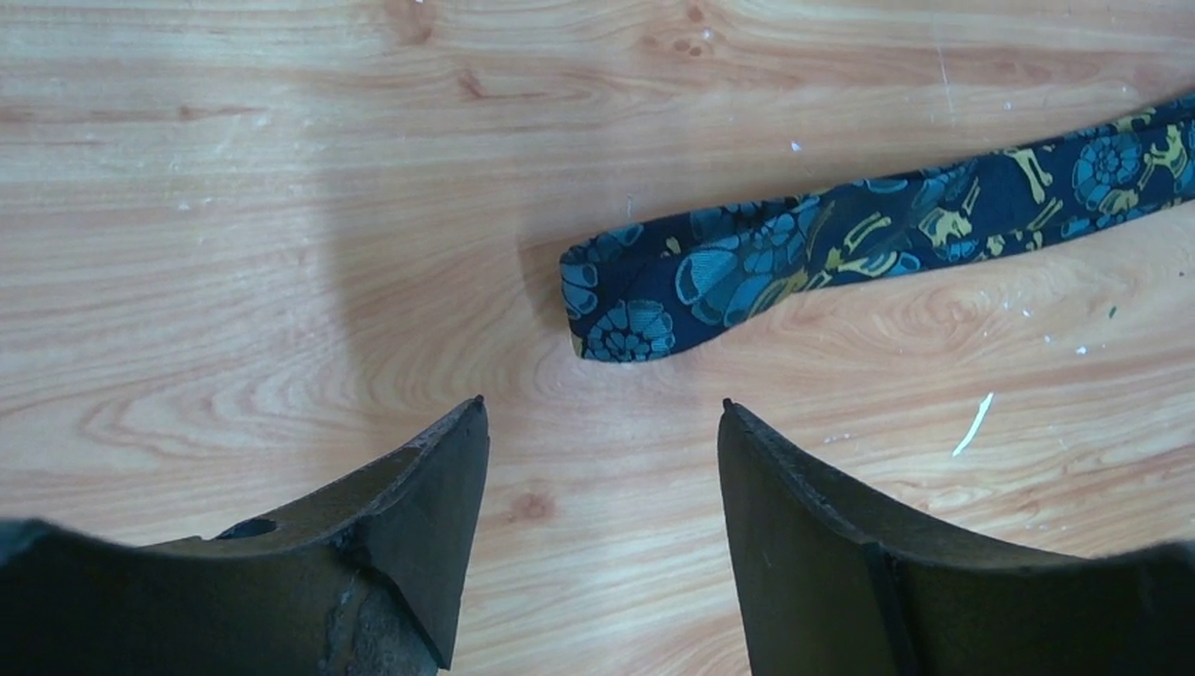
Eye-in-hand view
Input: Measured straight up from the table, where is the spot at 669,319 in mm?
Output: 42 mm
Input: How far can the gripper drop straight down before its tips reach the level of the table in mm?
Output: 63 mm
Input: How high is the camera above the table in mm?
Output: 198 mm
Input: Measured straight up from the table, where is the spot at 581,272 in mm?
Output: 29 mm
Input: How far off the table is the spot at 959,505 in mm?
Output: 0 mm
